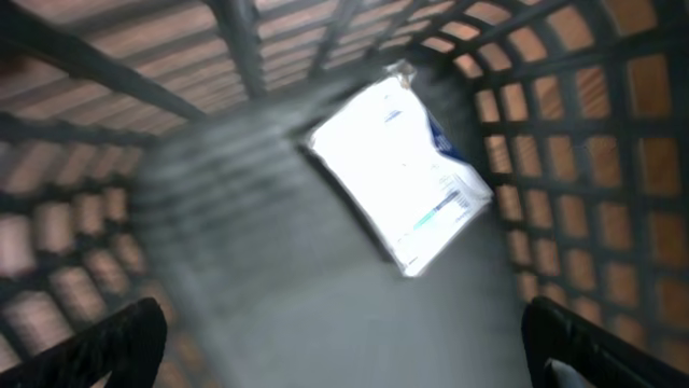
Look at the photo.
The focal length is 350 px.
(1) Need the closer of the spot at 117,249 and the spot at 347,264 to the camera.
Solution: The spot at 117,249.
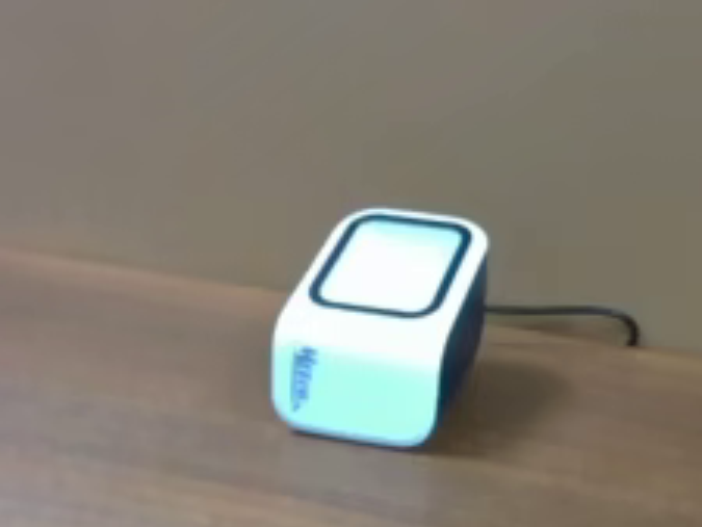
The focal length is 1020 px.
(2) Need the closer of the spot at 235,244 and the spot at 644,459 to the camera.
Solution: The spot at 644,459.
